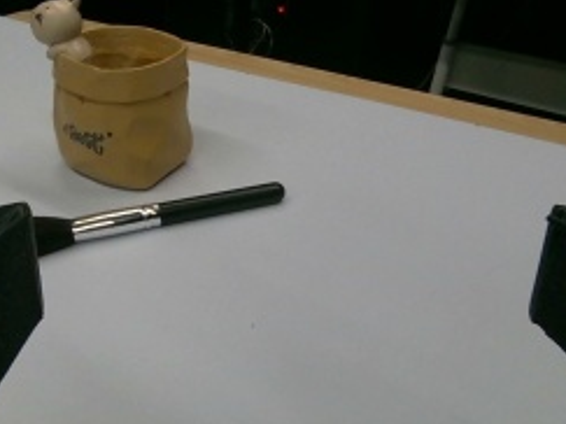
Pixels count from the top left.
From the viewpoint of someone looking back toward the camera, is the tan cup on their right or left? right
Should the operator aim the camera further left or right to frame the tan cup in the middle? left
